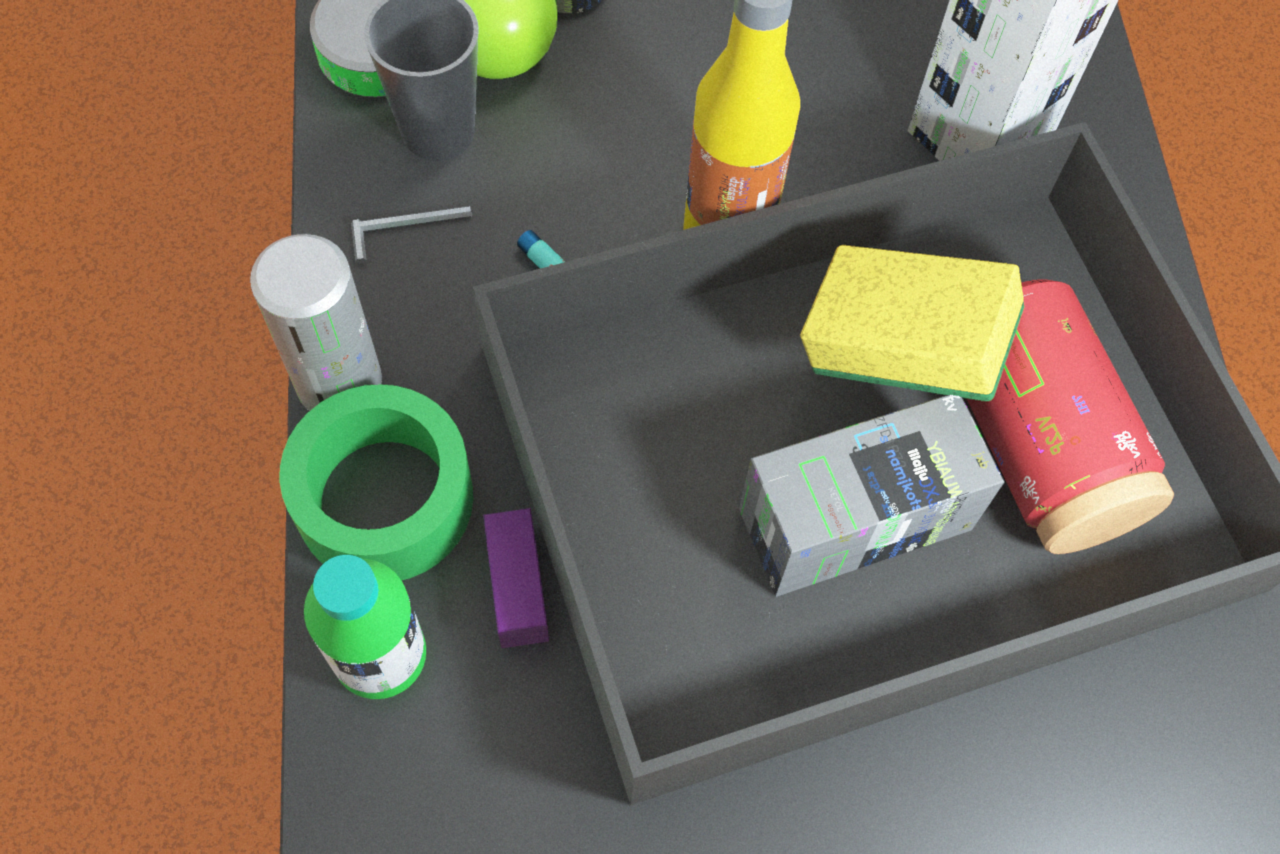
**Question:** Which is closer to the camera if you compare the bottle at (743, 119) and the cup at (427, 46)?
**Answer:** The bottle

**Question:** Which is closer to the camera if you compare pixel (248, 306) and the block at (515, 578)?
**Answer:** The block at (515, 578)

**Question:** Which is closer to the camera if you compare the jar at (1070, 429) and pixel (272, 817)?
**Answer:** The jar at (1070, 429)

